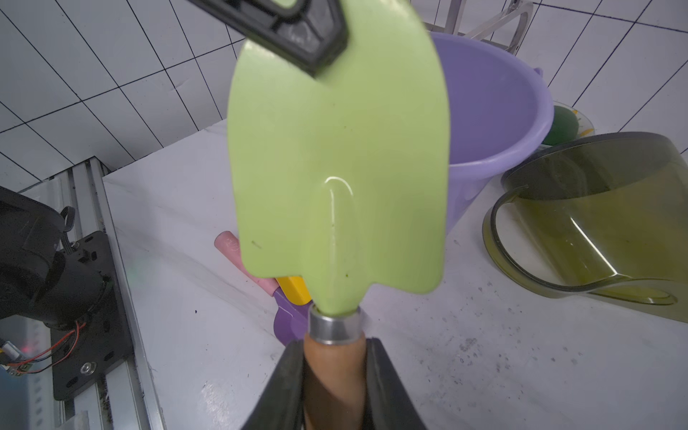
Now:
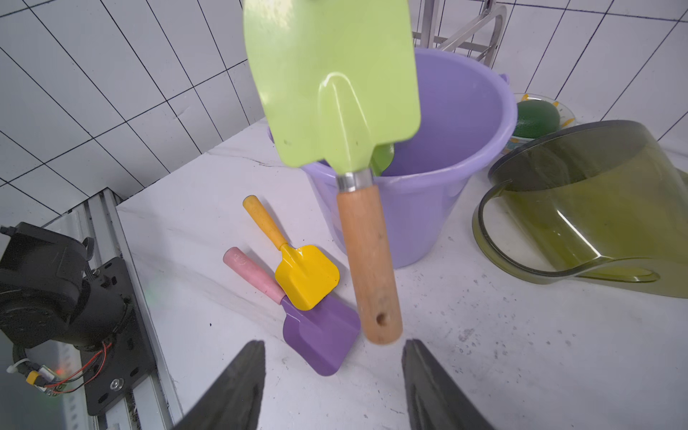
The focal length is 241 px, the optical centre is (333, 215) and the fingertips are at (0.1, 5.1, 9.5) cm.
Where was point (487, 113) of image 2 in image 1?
[516, 110]
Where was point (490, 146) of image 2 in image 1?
[523, 143]
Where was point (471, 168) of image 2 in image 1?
[496, 166]
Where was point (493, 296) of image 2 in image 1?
[498, 306]
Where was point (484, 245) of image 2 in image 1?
[494, 251]
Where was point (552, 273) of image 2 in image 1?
[563, 288]
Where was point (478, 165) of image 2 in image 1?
[505, 163]
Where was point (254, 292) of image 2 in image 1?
[245, 280]
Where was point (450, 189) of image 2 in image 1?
[467, 190]
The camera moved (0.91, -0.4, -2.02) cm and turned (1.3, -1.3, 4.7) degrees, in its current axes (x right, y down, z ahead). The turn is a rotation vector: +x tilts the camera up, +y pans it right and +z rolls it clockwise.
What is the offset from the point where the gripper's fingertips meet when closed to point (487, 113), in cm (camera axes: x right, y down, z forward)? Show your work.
Match in image 1: (516, 110)
Lens distortion: small
Corrected for the turn = (516, 110) rotated by (-1.3, 1.3, -4.7) degrees = (514, 100)
Disparity in x = 514 − 487 = 27 px
Pixels from centre = 514 − 333 = 181 px
Depth = (focal length × move right − pixels from centre × move ahead) / disparity = (241 × 0.91 − 181 × (-2.02)) / 27 = (219.31 − (-365.62)) / 27 = 584.93 / 27 = 21.7 cm
Right of the camera ≈ 13.9 cm
Down from the camera ≈ -8.5 cm
From the fingertips = (right, down, depth) − fingertips = (13.9, -8.5, 21.7) − (0.1, 5.1, 9.5) = (13.8, -13.6, 12.2) cm
Between the fingers? no
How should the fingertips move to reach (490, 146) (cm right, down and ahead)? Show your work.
Match in image 1: (523, 143)
Lens distortion: small
Corrected for the turn = (523, 143) rotated by (-1.3, 1.3, -4.7) degrees = (524, 132)
Disparity in x = 524 − 490 = 34 px
Pixels from centre = 524 − 333 = 191 px
Depth = (focal length × move right − pixels from centre × move ahead) / disparity = (241 × 0.91 − 191 × (-2.02)) / 34 = (219.31 − (-385.82)) / 34 = 605.13 / 34 = 17.8 cm
Right of the camera ≈ 11.6 cm
Down from the camera ≈ -4.8 cm
From the fingertips = (right, down, depth) − fingertips = (11.6, -4.8, 17.8) − (0.1, 5.1, 9.5) = (11.5, -9.9, 8.3) cm
Between the fingers? no
